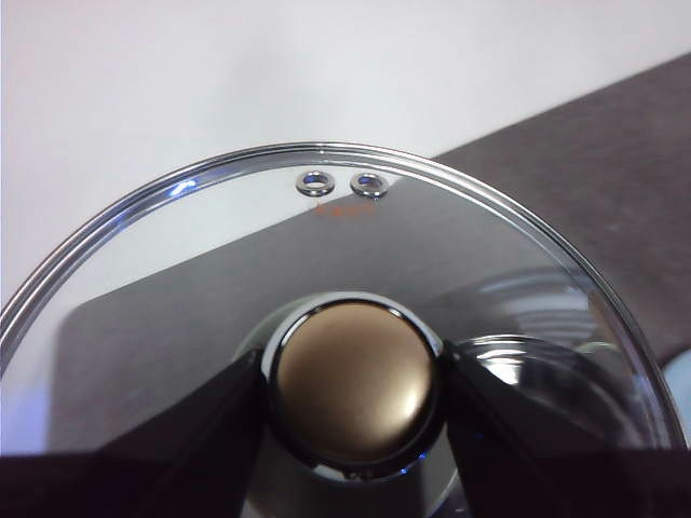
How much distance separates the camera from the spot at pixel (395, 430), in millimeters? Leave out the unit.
106
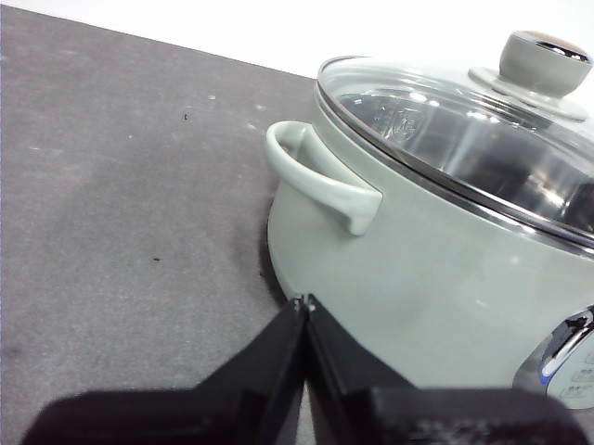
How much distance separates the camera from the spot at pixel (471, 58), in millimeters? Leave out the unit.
792
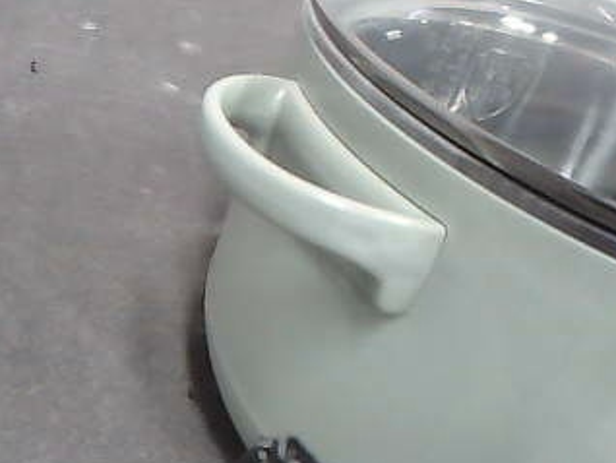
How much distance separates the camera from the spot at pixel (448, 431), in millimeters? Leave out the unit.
218
